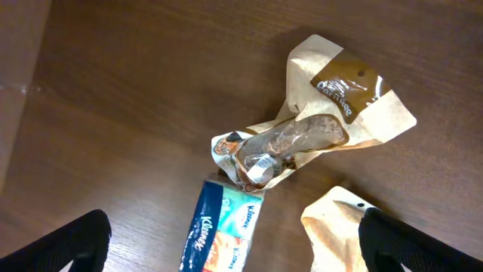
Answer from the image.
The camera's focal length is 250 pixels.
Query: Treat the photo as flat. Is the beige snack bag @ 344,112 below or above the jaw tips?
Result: above
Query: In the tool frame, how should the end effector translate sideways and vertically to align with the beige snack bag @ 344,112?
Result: right: 4.6 inches, then down: 1.0 inches
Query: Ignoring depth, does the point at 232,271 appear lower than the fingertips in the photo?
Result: yep
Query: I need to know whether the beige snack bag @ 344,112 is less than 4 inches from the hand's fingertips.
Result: nope
